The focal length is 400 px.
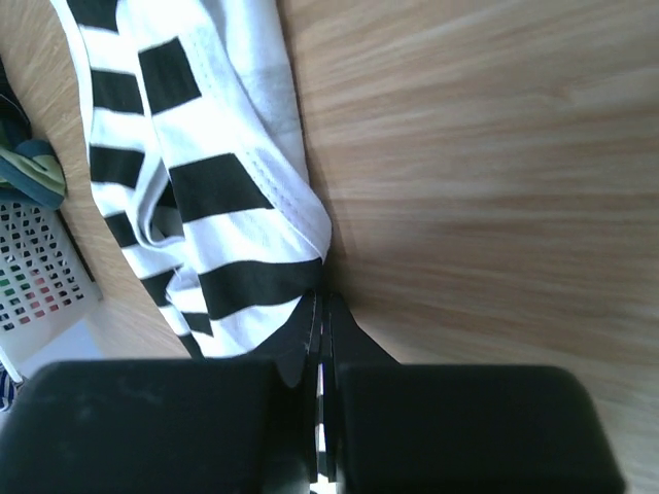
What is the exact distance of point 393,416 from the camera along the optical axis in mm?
32

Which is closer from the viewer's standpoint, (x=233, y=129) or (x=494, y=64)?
(x=494, y=64)

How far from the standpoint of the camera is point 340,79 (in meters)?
0.110

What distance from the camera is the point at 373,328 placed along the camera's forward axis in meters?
0.142

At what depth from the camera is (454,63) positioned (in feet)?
0.286

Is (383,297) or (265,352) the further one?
(383,297)

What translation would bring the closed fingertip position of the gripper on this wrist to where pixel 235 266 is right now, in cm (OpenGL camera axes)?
(-3.6, 1.0, -1.3)

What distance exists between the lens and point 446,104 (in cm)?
9.2

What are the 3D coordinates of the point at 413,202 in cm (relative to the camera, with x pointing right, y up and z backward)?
(2.2, 1.2, -10.9)

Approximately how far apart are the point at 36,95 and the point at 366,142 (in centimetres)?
34.9

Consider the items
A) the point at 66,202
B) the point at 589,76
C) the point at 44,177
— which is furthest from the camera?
the point at 66,202

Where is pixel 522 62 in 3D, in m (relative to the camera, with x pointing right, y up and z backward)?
(0.037, 0.036, -0.078)

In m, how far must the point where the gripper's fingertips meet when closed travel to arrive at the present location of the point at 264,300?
0.025

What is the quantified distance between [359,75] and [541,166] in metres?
0.051

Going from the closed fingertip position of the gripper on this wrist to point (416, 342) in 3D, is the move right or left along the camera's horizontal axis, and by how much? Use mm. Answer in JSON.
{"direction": "right", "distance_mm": 30}

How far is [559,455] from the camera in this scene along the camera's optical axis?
0.030 meters

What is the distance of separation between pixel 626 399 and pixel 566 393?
0.076 meters

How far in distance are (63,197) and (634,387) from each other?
1.460 ft

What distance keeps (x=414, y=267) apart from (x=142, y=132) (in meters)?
0.142

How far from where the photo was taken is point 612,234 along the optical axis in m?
0.079

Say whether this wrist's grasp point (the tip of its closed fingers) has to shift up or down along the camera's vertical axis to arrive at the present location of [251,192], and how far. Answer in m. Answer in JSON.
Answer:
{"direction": "up", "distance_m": 0.037}

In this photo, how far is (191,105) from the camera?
143 millimetres

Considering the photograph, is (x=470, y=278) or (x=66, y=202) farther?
(x=66, y=202)

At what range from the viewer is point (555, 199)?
0.084 m

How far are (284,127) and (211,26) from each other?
0.038 meters

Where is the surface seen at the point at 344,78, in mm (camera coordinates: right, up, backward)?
(4, 45, -109)

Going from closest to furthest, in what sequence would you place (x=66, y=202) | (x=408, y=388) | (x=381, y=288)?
(x=408, y=388)
(x=381, y=288)
(x=66, y=202)
